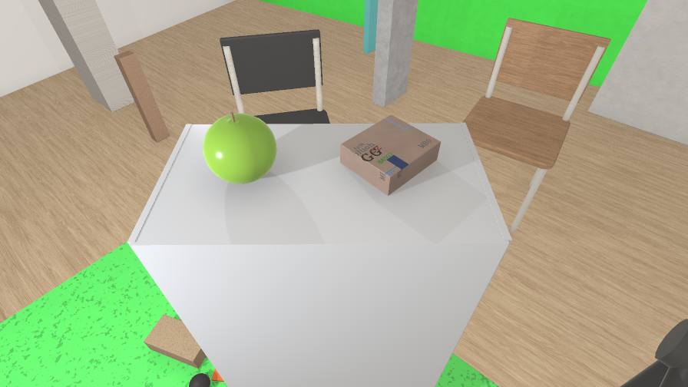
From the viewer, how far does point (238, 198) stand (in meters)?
0.394

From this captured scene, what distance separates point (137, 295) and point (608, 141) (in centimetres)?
275.0

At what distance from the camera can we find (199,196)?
0.397 m

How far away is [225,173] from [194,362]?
0.621m

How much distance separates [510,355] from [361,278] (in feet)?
4.482

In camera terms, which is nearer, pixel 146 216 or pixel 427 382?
pixel 146 216

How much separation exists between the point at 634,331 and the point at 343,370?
5.104 ft

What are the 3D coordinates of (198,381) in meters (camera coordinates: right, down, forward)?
(-0.304, 0.392, 0.777)

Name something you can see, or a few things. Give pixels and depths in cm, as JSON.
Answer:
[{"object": "box", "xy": [175, 342], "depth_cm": 83.2}]

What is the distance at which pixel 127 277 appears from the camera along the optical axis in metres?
1.000

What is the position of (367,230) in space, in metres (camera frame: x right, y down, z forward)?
(0.023, 0.036, 0.363)

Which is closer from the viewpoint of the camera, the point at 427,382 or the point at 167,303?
the point at 427,382

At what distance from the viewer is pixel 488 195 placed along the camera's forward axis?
395mm

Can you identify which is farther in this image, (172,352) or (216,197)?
(172,352)

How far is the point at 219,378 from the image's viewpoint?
0.816m

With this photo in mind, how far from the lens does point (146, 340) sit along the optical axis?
2.738ft

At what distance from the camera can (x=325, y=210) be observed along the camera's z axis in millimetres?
382

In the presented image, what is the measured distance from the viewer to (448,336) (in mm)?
501
